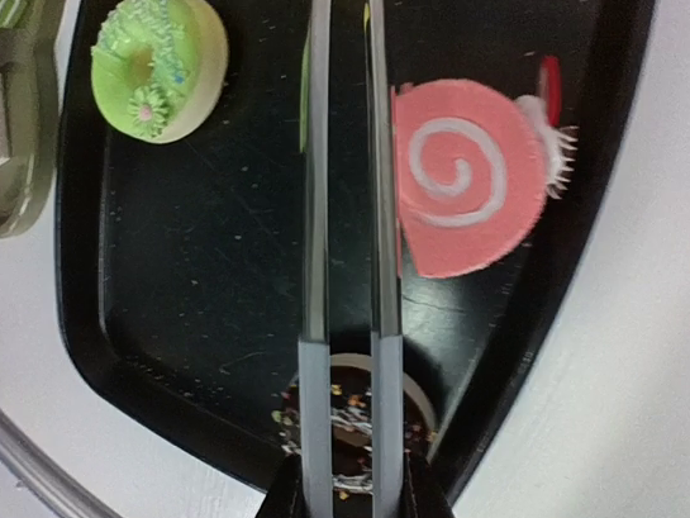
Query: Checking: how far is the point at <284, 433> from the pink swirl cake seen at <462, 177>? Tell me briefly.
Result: They're about 12.8 centimeters apart.
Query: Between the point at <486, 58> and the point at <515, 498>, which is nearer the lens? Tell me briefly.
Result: That's the point at <486, 58>.
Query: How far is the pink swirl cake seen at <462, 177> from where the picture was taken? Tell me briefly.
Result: The depth is 12.2 centimeters.
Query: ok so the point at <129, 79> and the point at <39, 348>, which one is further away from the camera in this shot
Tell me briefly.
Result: My answer is the point at <39, 348>.
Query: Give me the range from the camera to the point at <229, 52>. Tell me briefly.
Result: Looks like 17.1 centimeters.
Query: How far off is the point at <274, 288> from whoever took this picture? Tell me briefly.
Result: Around 19.4 centimeters.
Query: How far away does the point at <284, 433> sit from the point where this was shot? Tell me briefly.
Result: That's 17.6 centimeters.
